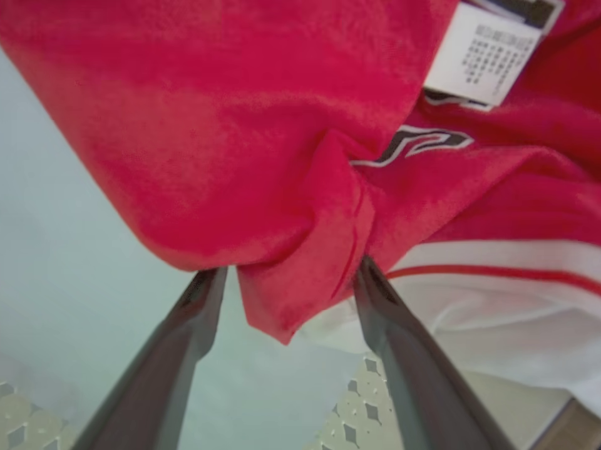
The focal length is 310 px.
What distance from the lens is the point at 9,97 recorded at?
0.112 meters

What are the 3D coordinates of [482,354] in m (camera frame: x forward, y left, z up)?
(0.097, -0.058, -0.041)

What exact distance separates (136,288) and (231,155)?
10.4 centimetres

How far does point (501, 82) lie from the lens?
10.6cm

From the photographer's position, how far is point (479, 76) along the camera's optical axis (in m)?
0.105

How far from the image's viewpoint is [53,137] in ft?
0.392

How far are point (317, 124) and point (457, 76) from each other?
5.0cm

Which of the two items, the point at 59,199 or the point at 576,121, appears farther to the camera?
the point at 59,199

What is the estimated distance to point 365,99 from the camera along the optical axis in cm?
10.0

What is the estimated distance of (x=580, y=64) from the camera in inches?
3.85

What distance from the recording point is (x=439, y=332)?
104 mm

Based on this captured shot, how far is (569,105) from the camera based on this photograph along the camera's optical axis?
10.0cm

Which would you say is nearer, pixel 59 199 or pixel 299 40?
pixel 299 40

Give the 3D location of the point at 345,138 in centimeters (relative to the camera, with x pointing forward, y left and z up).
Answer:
(10.5, -1.5, 2.9)

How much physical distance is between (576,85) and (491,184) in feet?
0.137

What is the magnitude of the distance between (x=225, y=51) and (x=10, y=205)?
11.1 centimetres
